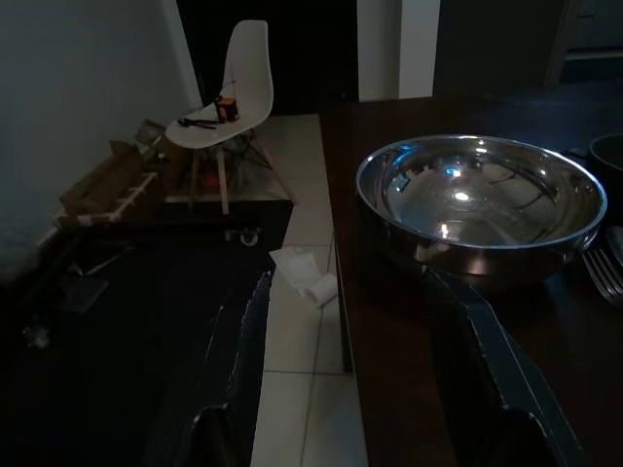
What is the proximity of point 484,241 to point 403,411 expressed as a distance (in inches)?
6.35

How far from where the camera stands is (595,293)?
0.30 meters

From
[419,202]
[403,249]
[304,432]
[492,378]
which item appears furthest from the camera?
[304,432]

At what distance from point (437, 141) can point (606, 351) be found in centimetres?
22.4

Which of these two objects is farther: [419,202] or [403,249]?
[419,202]

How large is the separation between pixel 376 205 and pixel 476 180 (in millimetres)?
107

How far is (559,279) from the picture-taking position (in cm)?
31.9

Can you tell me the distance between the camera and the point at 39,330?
1082 millimetres

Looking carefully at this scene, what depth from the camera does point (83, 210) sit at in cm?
141.5

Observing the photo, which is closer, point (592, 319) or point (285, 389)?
point (592, 319)

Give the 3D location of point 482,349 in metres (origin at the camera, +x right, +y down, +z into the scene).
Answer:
(0.031, 0.022, 0.074)

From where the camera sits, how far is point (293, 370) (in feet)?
3.31

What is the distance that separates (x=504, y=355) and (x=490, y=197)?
323 mm

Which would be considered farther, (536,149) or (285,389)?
(285,389)

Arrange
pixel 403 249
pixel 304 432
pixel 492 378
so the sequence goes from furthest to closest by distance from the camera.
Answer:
pixel 304 432 > pixel 403 249 > pixel 492 378

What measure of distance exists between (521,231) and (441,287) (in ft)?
0.90

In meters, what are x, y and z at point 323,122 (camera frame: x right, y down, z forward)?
(0.015, -0.183, 0.653)

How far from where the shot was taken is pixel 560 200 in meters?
0.33

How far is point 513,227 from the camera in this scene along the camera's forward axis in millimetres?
336

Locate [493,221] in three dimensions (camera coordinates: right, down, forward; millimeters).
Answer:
(156, -10, 346)

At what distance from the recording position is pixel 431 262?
0.28m

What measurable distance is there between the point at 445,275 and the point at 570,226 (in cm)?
26.2

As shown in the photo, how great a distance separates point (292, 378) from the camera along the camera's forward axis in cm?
99.0
